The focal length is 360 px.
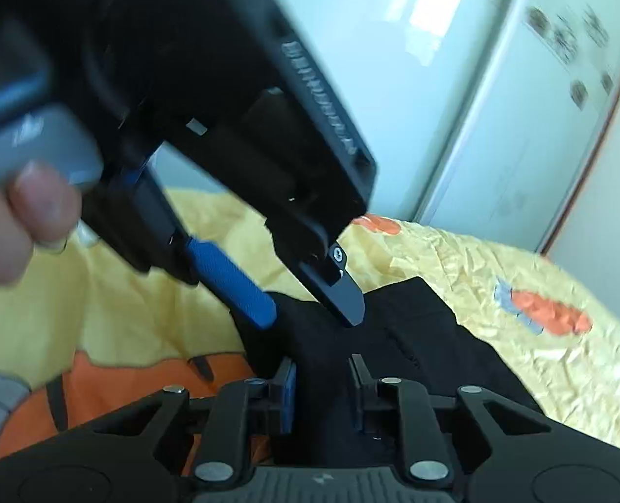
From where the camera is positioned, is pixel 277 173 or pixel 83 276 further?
pixel 83 276

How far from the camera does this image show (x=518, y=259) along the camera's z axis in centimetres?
52.8

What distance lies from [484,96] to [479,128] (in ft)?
0.321

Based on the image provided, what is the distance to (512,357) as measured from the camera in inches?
10.72

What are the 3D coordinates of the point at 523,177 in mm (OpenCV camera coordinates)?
(697, -255, 1042)

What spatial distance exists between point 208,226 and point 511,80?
3.072 ft

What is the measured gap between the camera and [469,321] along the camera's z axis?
30.0cm

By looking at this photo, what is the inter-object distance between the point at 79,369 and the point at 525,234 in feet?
4.669

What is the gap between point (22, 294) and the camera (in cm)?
15.7

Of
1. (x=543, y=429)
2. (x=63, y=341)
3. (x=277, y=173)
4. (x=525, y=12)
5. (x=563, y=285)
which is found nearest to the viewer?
(x=543, y=429)

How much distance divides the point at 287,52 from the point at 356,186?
37 mm

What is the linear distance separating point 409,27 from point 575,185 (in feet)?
3.319

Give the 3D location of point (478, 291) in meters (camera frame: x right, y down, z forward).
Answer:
(0.178, 0.041, 0.358)

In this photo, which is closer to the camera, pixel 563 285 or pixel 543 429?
pixel 543 429

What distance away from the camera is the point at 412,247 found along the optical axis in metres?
0.382

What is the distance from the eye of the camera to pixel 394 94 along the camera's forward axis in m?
0.773

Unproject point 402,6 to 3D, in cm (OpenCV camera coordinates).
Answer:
(19.5, -54.2, 65.2)

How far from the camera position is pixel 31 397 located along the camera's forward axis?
0.119 metres

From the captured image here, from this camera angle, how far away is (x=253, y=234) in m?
0.285

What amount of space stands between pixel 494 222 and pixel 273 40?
1203mm

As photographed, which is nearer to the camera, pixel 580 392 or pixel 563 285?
pixel 580 392

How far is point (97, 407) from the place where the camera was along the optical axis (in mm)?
128

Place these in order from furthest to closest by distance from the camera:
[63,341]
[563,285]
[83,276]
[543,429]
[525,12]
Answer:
[525,12], [563,285], [83,276], [63,341], [543,429]
